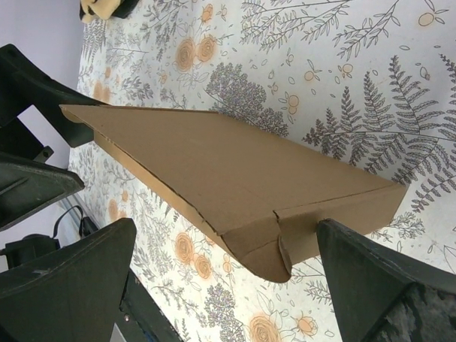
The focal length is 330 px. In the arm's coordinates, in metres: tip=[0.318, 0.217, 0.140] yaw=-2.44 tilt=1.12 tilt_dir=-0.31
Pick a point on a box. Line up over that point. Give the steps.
Box: pixel (252, 186)
Spot straight below the gripper: (362, 206)
Offset right in the picture ≈ -0.003 m
Offset up in the picture ≈ 0.017 m
Picture right, in the arm's axes = (cos(yaw), sin(yaw)) = (cos(-2.44), sin(-2.44)) = (-0.764, -0.645)
Picture up, in the arm's axes = (-sin(yaw), cos(yaw)) = (0.645, -0.764)
Move = offset right * picture right + offset up * picture up = -0.003 * (-0.764, -0.645) + 0.017 * (0.645, -0.764) = (0.013, -0.011) m
New position = tip + move = (0.318, 0.217) + (0.013, -0.011) = (0.331, 0.206) m
Distance to move = sqrt(0.013^2 + (-0.011)^2) = 0.017 m
Already lined up (within 0.02 m)? 0.017 < 0.02, so yes
